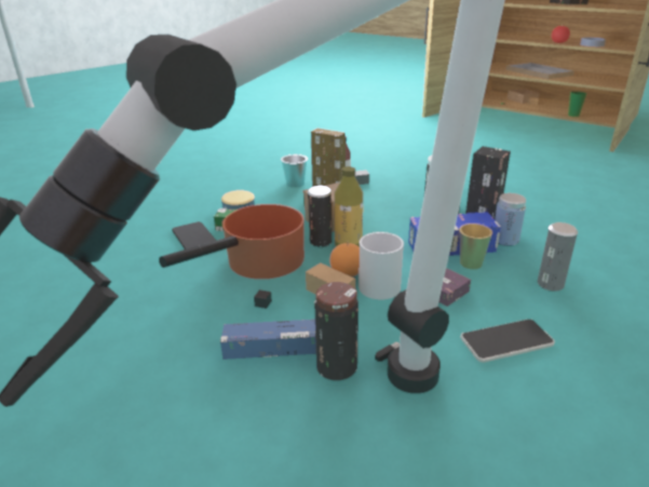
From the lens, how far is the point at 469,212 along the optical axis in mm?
1232

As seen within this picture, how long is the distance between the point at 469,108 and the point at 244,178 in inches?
41.04

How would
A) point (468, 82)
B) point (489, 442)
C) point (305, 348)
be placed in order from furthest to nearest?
1. point (305, 348)
2. point (489, 442)
3. point (468, 82)

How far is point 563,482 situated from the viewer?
2.069ft

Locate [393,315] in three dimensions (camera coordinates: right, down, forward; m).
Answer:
(0.103, 0.107, 0.744)

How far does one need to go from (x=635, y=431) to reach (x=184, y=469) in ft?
2.05

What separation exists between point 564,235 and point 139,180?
803 millimetres

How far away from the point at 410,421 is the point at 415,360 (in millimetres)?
88

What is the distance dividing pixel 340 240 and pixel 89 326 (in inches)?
31.05

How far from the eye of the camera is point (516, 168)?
1.60m

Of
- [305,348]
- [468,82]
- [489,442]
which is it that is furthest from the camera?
[305,348]

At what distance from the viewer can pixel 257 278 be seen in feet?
3.48

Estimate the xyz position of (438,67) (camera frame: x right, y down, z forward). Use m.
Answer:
(0.477, -0.734, 2.077)

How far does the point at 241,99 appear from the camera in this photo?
7.963ft

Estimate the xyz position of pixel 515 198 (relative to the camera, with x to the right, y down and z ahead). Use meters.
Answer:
(0.436, -0.103, 1.126)

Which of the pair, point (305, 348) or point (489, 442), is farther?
point (305, 348)

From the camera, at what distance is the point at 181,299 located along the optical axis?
100.5cm

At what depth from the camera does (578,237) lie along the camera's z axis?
1.19 m

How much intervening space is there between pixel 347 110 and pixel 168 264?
152.5 cm

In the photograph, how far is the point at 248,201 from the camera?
132.8 cm

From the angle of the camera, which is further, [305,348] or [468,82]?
[305,348]

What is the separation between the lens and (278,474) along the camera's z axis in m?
0.66
